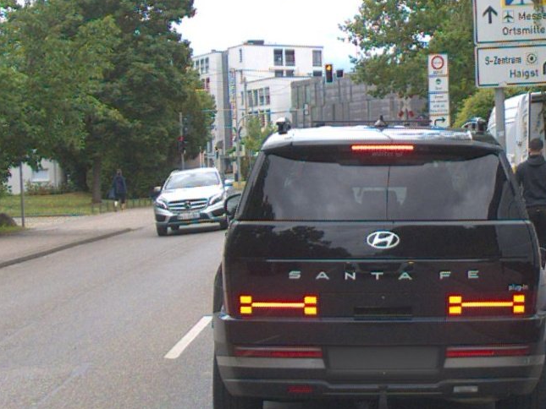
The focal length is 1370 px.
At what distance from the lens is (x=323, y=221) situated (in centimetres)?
699

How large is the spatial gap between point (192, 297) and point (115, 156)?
148ft

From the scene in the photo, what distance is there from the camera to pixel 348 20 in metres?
63.3

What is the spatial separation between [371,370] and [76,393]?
2.96 meters

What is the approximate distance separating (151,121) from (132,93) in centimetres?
196

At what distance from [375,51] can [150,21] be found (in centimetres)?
1039

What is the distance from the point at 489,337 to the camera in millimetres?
6930

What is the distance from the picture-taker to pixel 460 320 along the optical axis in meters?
6.94

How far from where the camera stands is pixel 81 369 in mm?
10485

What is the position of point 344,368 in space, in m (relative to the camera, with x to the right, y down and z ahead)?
(0.36, 0.80, 7.00)

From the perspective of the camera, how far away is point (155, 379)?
9972 mm

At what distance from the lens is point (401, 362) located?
698 centimetres

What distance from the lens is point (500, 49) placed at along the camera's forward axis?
23.7 meters

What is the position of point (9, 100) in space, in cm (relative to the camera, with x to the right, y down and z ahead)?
(-633, -243, 3365)

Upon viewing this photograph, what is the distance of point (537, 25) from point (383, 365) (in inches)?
682

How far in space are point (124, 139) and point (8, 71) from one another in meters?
26.3

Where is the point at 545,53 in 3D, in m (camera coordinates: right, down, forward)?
(4.74, -2.51, 23.47)

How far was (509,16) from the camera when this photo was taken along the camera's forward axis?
23.6 metres
